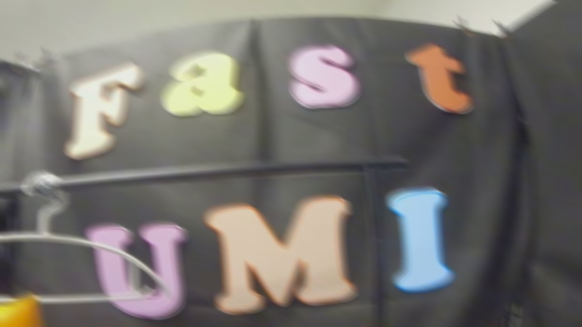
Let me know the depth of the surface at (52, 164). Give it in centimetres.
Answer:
81.9cm
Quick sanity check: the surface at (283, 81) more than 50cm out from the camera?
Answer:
yes
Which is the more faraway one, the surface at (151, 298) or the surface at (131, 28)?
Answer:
the surface at (131, 28)
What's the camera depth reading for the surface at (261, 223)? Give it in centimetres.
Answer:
75.7cm
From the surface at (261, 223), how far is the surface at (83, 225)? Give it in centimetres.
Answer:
53.5cm
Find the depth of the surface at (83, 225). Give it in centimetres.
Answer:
76.2cm
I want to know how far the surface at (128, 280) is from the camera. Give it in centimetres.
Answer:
72.2cm
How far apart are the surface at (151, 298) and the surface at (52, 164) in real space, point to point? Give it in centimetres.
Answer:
59.9cm
